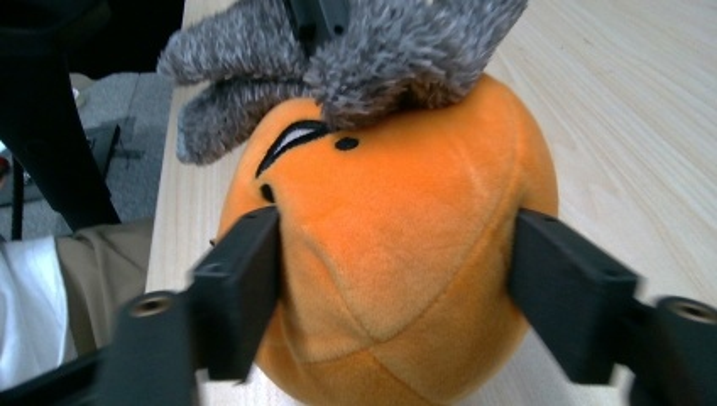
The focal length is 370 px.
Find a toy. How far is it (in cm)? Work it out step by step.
Position in the image: (396, 156)
Opposite edges: (225, 202), (555, 202)
Size in the image = 555 - 225 = 330 px
Real size ≈ 8.6 cm
Distance from the camera = focal length · real size / size in the image = 370 · 8.6 / 330 = 9.6 cm
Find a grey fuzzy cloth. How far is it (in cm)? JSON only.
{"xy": [406, 60], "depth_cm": 9.5}
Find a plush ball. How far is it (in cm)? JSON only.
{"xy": [399, 195], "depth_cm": 9.6}
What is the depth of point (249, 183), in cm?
9.5
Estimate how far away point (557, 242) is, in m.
0.073
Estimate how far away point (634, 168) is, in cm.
21.9
